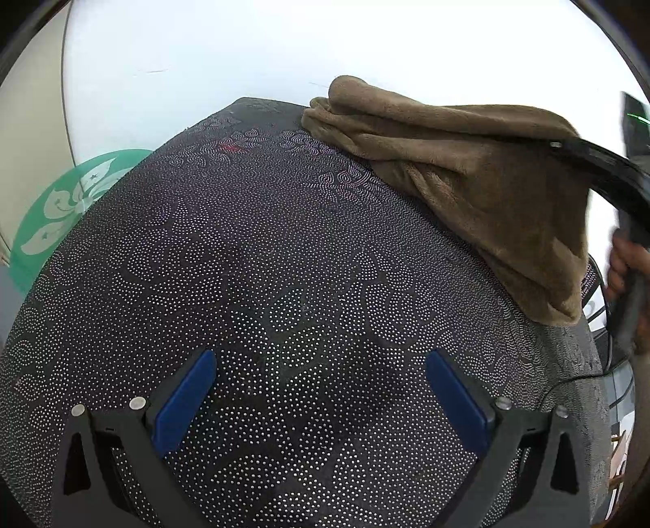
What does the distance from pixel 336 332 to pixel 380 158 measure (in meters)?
0.22

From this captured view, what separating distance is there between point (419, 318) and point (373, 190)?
15.7 cm

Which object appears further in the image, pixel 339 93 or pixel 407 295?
pixel 339 93

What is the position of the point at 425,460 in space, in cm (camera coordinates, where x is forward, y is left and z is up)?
(10.1, -5.9, -10.3)

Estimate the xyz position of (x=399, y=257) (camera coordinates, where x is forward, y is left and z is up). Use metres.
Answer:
(0.198, -0.066, 0.015)

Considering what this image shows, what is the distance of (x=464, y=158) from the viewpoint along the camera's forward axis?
0.657 feet

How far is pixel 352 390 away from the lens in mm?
121

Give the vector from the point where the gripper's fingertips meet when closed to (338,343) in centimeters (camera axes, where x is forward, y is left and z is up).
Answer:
(0.6, -1.1, -0.3)

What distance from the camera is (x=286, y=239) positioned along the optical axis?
0.575ft

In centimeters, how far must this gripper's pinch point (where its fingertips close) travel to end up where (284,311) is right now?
2.6

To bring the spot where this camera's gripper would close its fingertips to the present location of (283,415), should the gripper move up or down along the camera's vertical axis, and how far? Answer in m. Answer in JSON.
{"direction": "down", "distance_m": 0.031}

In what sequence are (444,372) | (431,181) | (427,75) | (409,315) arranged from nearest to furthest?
(444,372), (409,315), (431,181), (427,75)

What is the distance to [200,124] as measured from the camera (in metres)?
0.28

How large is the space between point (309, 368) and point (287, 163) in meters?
0.21

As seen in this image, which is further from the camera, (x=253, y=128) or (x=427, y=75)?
(x=427, y=75)

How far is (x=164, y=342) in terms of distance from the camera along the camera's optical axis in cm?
10.7

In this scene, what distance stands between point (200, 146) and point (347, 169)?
0.576 ft

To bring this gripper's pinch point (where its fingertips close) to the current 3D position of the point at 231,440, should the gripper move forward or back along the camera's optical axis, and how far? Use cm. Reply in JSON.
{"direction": "back", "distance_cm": 4.1}

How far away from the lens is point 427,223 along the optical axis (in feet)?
0.81

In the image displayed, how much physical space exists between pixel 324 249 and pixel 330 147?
20.0 cm

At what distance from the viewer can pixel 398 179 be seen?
261 millimetres

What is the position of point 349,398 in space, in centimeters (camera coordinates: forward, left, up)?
(11.8, -1.5, -6.3)

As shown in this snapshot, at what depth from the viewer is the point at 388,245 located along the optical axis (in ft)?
0.67

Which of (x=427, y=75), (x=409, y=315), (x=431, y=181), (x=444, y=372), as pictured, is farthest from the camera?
(x=427, y=75)

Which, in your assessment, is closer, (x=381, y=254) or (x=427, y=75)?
(x=381, y=254)

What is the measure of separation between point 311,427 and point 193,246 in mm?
129

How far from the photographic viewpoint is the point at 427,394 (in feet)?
0.42
